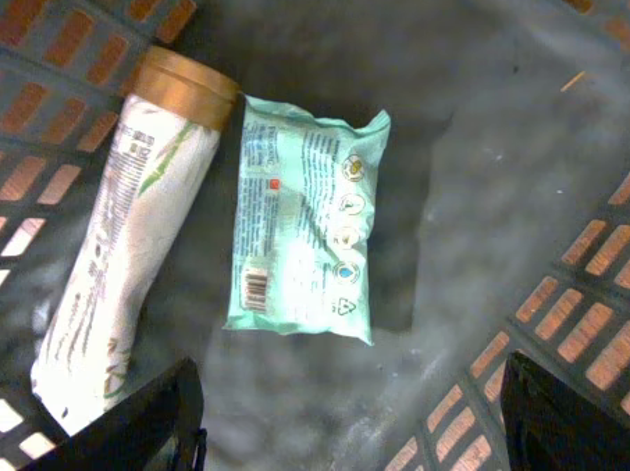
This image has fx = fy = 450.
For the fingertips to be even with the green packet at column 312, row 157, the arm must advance 5.3 in.
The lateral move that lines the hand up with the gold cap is 3.2 in left.
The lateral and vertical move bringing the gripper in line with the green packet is 0.8 in left and 0.2 in up.
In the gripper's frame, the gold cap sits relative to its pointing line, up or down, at 1.5 in up.
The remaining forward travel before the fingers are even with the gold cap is 5.7 in.
